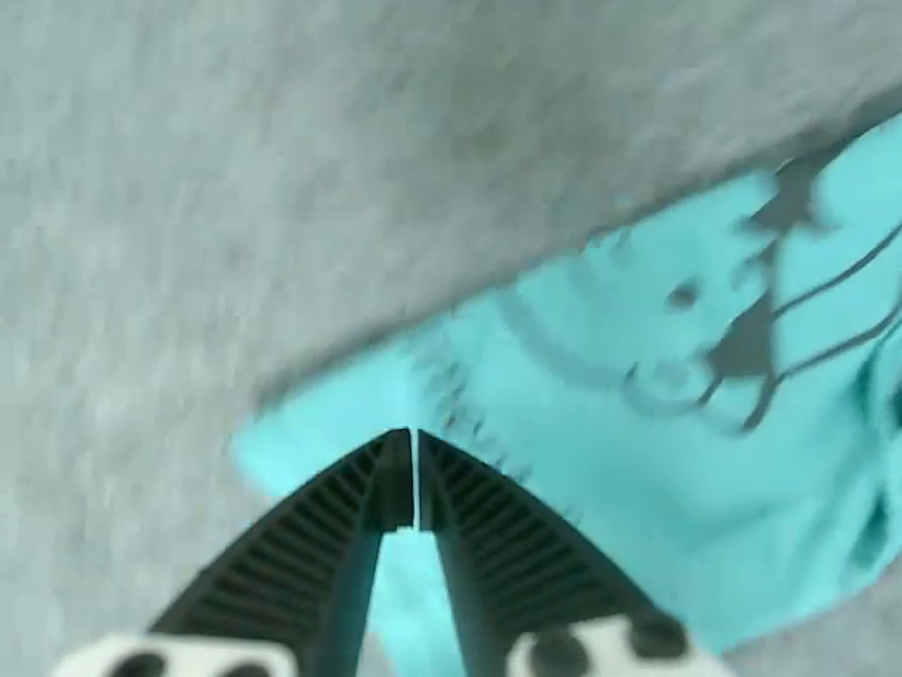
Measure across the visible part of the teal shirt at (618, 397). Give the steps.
True span ≈ 15.1 cm
Endpoints: (556, 258), (730, 648)
Span in pixels = sqrt((730 - 556)^2 + (648 - 258)^2) = 427 px
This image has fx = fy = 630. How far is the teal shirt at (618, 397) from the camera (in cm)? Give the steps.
Depth = focal length * true span / span in pixels = 630 * 15.1 / 427 = 22.3 cm
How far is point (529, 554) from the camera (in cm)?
9.5
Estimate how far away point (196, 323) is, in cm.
21.2
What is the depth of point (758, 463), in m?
0.210
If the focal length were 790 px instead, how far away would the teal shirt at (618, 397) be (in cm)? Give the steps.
Depth = focal length * true span / span in pixels = 790 * 15.1 / 427 = 27.9 cm
